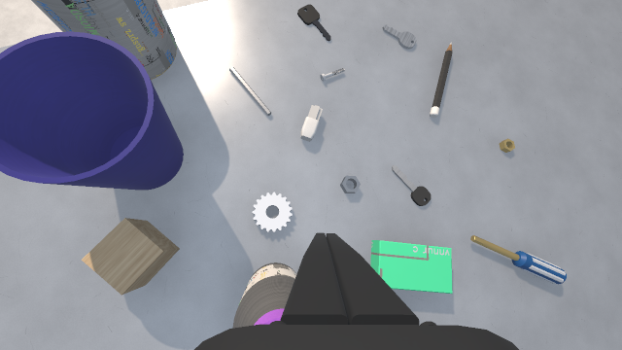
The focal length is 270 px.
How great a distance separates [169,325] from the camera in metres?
0.21

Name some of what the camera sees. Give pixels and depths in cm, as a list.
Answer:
- key (416, 191): 27.0 cm
- nut (354, 181): 26.1 cm
- box (413, 265): 23.5 cm
- cube (130, 255): 18.9 cm
- gear (263, 207): 23.9 cm
- plug (311, 123): 25.7 cm

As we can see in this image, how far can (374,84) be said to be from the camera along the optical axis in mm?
295

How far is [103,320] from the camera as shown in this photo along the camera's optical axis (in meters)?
0.21

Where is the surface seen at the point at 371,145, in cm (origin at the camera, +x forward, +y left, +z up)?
(27.8, -6.3, 3.1)

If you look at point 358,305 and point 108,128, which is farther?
point 108,128

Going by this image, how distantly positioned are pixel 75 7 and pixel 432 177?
1.043 ft

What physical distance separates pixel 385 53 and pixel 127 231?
30.4 centimetres

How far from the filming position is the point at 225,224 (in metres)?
0.24

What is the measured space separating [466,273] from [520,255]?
56 millimetres

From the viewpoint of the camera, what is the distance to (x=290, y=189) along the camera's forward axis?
0.835 ft

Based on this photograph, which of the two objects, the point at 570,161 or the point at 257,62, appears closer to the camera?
the point at 257,62

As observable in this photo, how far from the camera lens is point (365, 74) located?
29.6cm

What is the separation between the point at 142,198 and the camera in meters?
0.23

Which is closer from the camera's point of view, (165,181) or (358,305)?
(358,305)

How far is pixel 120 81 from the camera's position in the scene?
18.7 centimetres

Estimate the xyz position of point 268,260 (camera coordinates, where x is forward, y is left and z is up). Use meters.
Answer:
(0.237, 0.038, -0.076)

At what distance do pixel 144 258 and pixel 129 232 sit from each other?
2.1 centimetres
